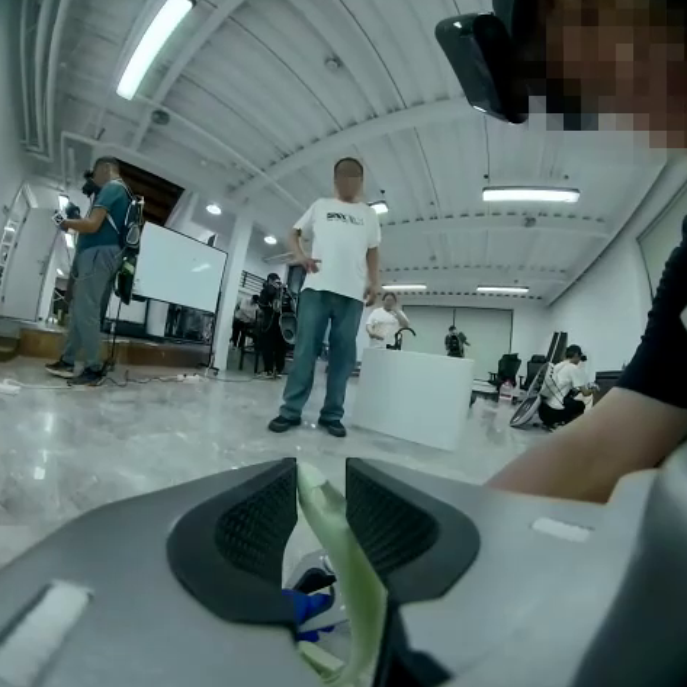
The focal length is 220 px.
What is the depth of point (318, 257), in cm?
123.3
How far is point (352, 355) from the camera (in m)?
1.285
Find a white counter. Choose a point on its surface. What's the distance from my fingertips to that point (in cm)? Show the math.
Where the fingertips would meet: pixel (334, 455), depth ≈ 11.0 cm
White counter: pixel (411, 398), depth ≈ 129.2 cm
Forward = object depth - fingertip depth = 129.2 - 11.0 = 118.2 cm
Right of the fingertips ≈ 57.2 cm
Down from the fingertips ≈ 21.9 cm
Distance = √(forward² + right² + down²) = √(118.2² + 57.2² + 21.9²) = 133.1 cm
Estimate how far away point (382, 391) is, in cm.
140.0
